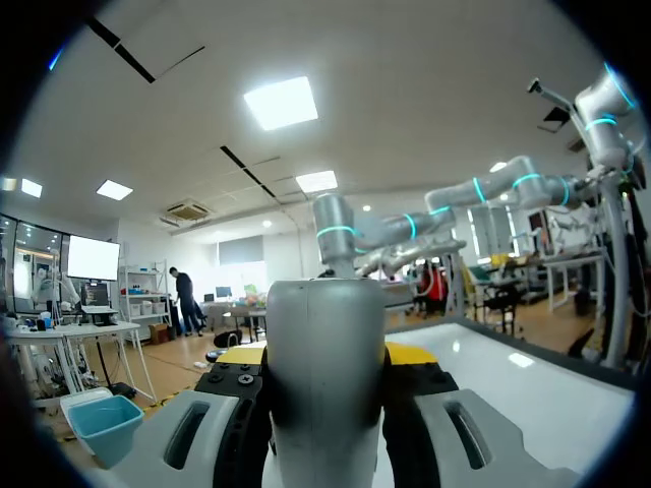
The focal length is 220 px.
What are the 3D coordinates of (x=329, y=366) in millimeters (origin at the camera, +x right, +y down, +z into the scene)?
(-1, 42, 71)

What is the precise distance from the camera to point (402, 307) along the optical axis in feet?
5.108

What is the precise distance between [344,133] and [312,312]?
2.670 meters

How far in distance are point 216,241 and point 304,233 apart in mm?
2461

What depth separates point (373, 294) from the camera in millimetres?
82

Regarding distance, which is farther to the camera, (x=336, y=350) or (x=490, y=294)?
(x=490, y=294)

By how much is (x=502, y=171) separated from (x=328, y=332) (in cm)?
83.0

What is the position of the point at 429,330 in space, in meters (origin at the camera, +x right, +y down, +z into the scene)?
(0.353, 0.283, 0.675)

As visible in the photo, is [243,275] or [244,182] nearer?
[244,182]

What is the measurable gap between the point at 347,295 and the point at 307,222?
5095mm

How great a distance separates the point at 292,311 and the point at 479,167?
4.447m

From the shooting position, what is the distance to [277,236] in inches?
199.09

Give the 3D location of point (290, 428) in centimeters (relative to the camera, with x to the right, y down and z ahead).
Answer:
(-1.7, 7.6, 6.9)

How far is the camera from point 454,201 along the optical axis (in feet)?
2.349

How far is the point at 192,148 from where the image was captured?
1966mm

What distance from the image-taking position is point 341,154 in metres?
2.765

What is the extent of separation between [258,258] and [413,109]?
4.443 m

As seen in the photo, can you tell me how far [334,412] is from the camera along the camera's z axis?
0.068 metres

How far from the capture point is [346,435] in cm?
6.5

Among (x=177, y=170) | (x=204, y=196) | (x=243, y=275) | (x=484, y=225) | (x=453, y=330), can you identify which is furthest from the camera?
(x=243, y=275)

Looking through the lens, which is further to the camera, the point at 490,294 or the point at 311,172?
the point at 311,172

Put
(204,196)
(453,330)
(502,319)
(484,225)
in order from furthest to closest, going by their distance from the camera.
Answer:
(484,225) → (204,196) → (502,319) → (453,330)

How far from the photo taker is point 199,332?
3.789 metres
